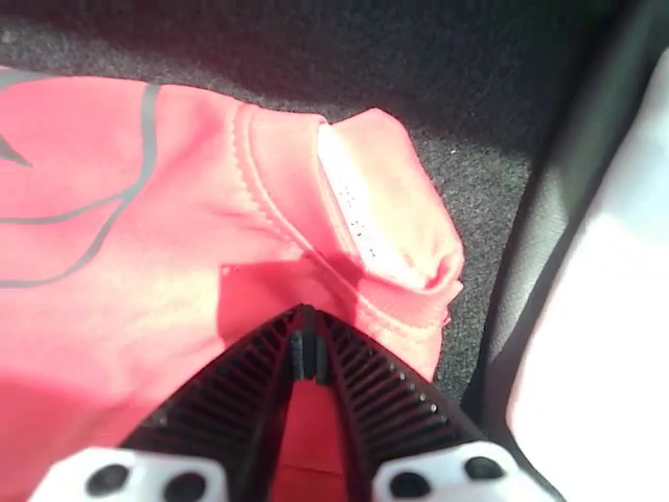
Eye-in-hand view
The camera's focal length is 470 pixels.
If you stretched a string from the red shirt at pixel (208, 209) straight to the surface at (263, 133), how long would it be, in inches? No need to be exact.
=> 1 inch
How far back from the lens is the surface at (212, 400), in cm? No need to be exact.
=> 9 centimetres
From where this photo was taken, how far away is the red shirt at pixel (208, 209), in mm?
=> 134 millimetres
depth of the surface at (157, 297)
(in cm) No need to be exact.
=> 14 centimetres
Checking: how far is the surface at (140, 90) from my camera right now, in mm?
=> 132 millimetres
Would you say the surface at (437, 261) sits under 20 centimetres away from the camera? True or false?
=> true
